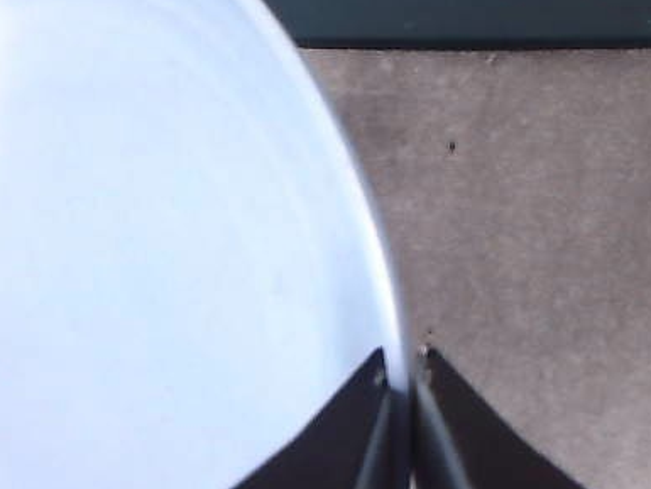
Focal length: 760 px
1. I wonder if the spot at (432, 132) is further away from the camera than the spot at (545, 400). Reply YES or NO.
YES
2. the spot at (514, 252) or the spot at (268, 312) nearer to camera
The spot at (268, 312)
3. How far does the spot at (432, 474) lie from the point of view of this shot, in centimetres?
10.6 cm
